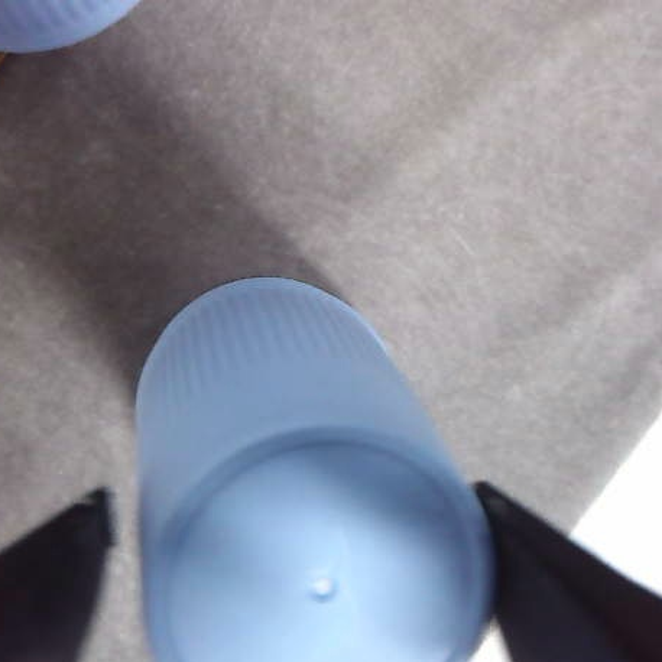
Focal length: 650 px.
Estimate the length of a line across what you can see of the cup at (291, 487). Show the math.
Physical size ≈ 5.6 cm
Endpoints: (141, 494), (461, 480)
Size in pixels = √((461 - 141)² + (494 - 480)²) = 320 px
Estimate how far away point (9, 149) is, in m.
0.210
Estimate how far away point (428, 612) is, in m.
0.104
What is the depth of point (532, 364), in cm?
24.0
